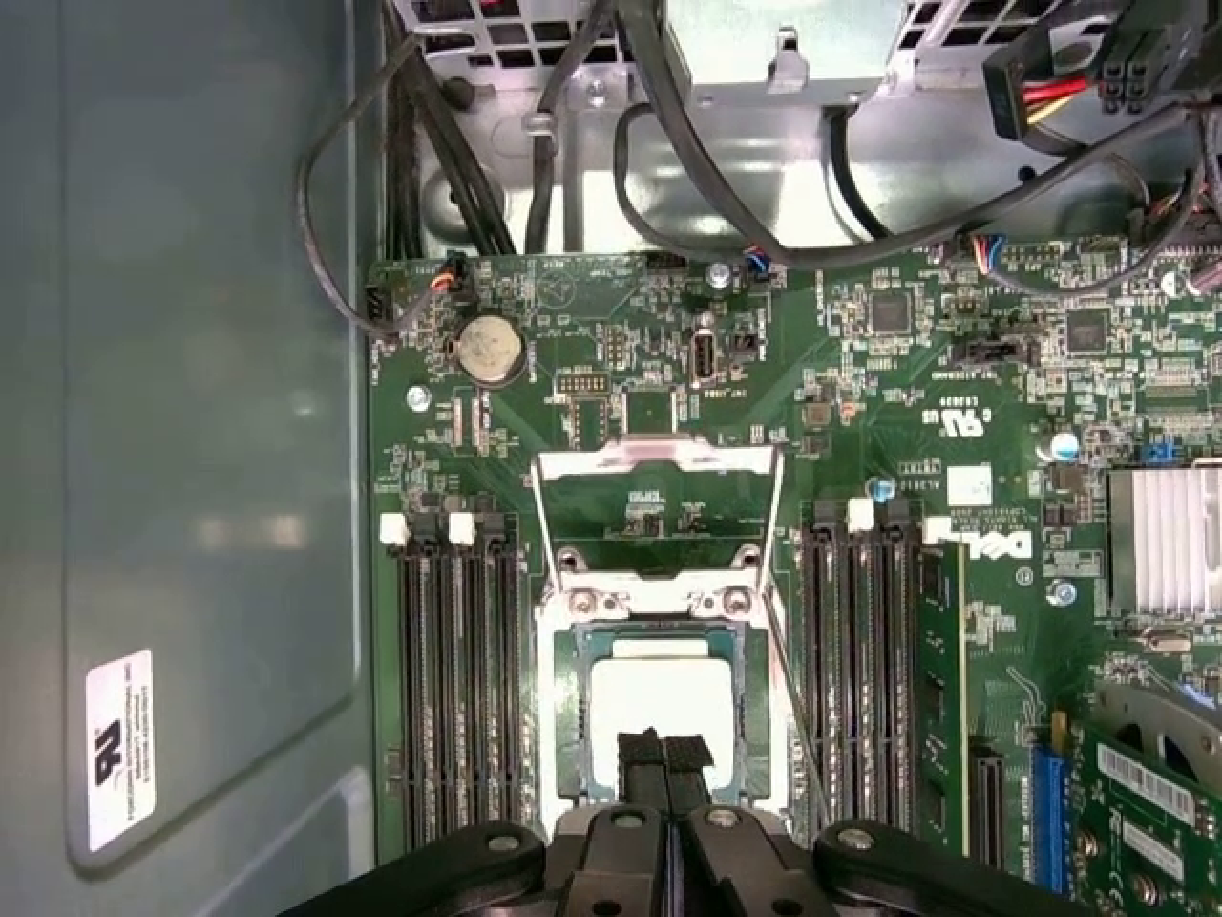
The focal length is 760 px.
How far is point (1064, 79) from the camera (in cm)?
18.5
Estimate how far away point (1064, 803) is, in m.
0.214
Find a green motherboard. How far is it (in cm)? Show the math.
Pixel: (927, 425)
Endpoints: (375, 575), (1114, 575)
Size in pixels = 1114 - 375 = 739 px
Physical size ≈ 22.6 cm
Distance = focal length · physical size / size in pixels = 760 · 22.6 / 739 = 23.2 cm
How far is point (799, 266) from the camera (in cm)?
21.9
